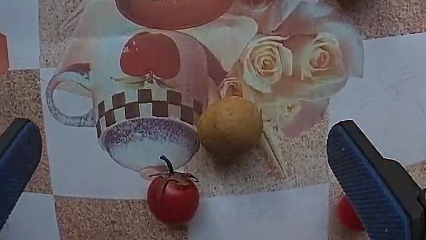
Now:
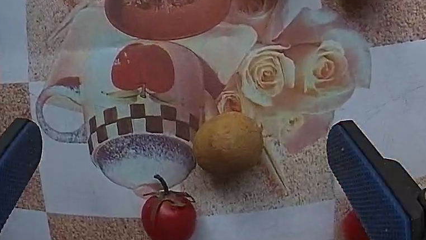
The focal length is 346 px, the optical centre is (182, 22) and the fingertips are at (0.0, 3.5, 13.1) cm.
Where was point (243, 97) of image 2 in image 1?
[244, 84]
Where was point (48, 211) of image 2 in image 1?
[55, 194]
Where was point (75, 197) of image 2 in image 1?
[82, 180]
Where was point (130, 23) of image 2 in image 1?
[139, 13]
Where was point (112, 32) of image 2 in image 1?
[122, 22]
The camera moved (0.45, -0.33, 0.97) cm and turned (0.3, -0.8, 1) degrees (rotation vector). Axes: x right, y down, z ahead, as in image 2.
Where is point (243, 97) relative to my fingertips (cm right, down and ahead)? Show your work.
Match in image 1: (244, 84)
Lens distortion: too large to triangulate
Estimated depth ~ 13.3 cm
Right of the camera = (x - centre x) * depth / focal length = (243 - 182) * 13.3 / 346 = 2.3 cm
Down from the camera = (y - centre y) * depth / focal length = (97 - 22) * 13.3 / 346 = 2.9 cm
From the fingertips = (right, down, depth) - fingertips = (2.3, 2.9, 13.3) - (0.0, 3.5, 13.1) = (2.3, -0.6, 0.2) cm
Between the fingers? maybe
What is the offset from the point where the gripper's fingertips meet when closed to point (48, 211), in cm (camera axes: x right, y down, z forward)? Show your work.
Match in image 1: (55, 194)
Lens distortion: too large to triangulate
Estimated depth ~ 13.6 cm
Right of the camera ~ -6.3 cm
Down from the camera ~ 8.9 cm
From the fingertips = (right, down, depth) - fingertips = (-6.3, 8.9, 13.6) - (0.0, 3.5, 13.1) = (-6.3, 5.4, 0.5) cm
Between the fingers? no
